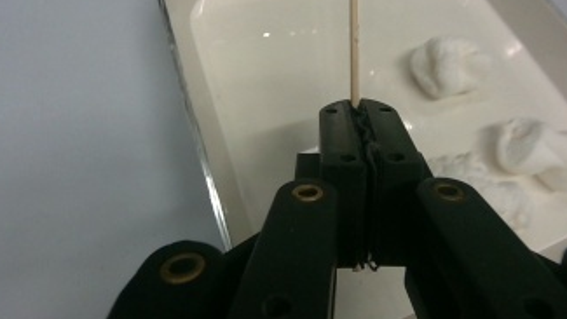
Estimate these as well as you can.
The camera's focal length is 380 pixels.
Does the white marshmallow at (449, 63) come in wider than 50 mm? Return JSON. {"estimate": false}
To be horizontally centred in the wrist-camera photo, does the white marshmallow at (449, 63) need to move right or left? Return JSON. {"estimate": "left"}
